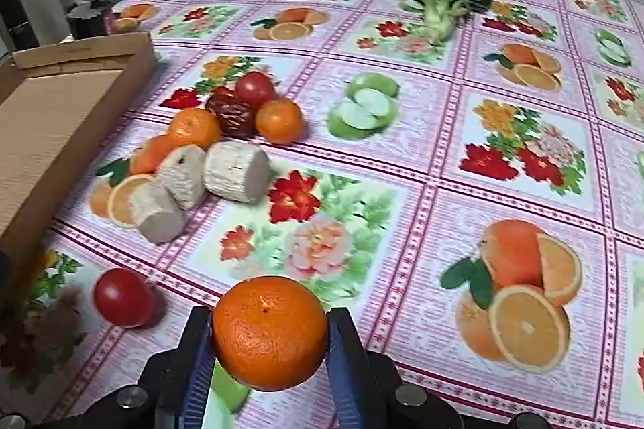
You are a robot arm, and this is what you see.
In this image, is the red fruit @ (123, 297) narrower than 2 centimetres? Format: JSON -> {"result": false}
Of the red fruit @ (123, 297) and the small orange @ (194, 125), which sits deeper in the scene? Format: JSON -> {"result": "small orange"}
